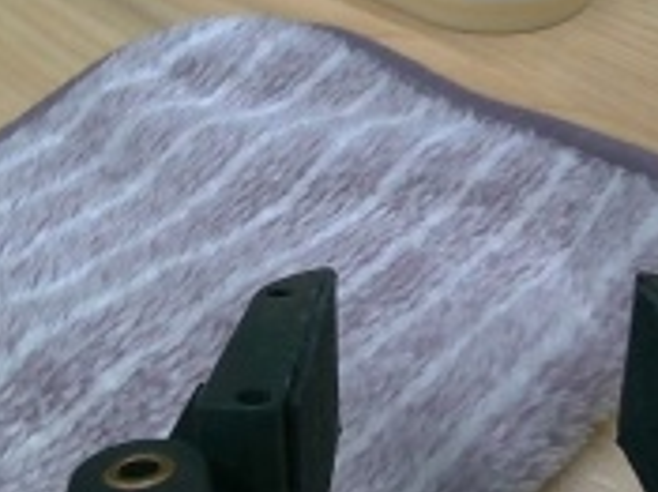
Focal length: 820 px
**Question:** Distance of the spot at pixel x=201, y=463 from the lens?
Options: 2 in | 3 in | 4 in | 6 in
**Answer:** 3 in

**Question:** How far away from the viewer does the spot at pixel x=58, y=261 sit?
Options: 12 in | 21 in | 7 in
**Answer:** 7 in

**Question:** From the camera's viewpoint, is the spot at pixel x=69, y=174 closer in than the spot at pixel x=95, y=306?
Options: No | Yes
**Answer:** No

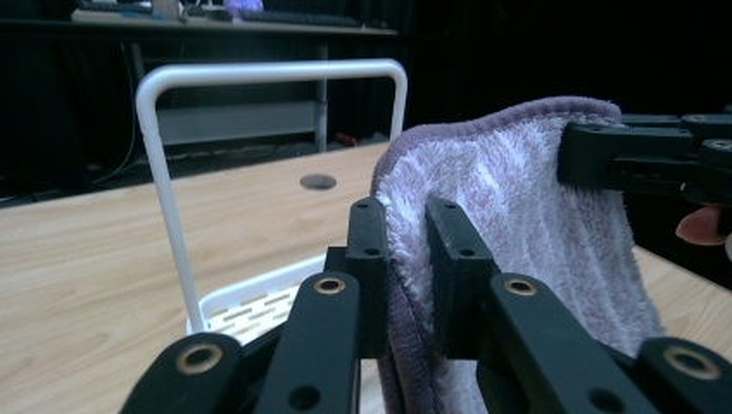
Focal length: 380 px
**Question:** Distance of the spot at pixel x=553, y=92 from the lens?
Options: 73 in | 45 in
**Answer:** 45 in

**Question:** How far away from the viewer does the spot at pixel x=102, y=169 sit?
Options: 70 in | 35 in
**Answer:** 70 in

**Question:** From the camera's viewpoint, is the spot at pixel x=192, y=150 closer in than the spot at pixel x=658, y=287?
Options: No | Yes
**Answer:** No

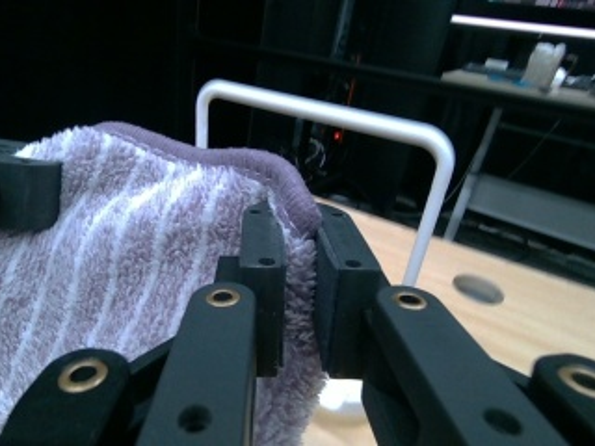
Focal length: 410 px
**Question:** Distance of the spot at pixel x=508, y=233 from the lens?
Options: 158 in | 636 in | 79 in | 317 in
**Answer:** 79 in

**Question:** How far away from the viewer does the spot at pixel x=575, y=112 sit?
Options: 62 in | 37 in
**Answer:** 37 in

**Question:** From the camera's viewpoint, is the spot at pixel x=437, y=38 closer in than the spot at pixel x=538, y=93?
Options: No | Yes
**Answer:** No

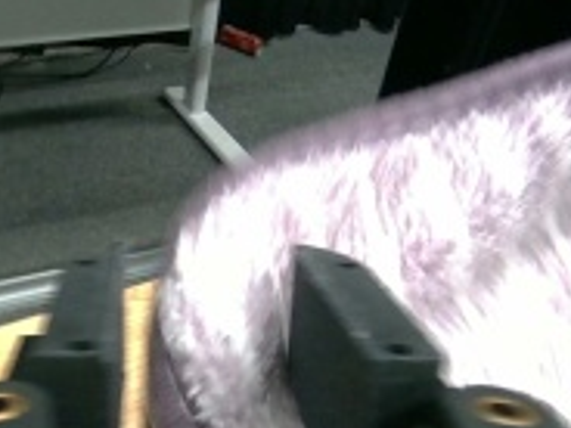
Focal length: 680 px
**Question:** Distance of the spot at pixel x=476, y=141 from the lens?
Options: 9 in | 6 in | 14 in | 4 in
**Answer:** 6 in

**Question:** How far away from the viewer does the spot at pixel x=491, y=91 sit?
Options: 6 in | 26 in | 3 in | 13 in
**Answer:** 6 in

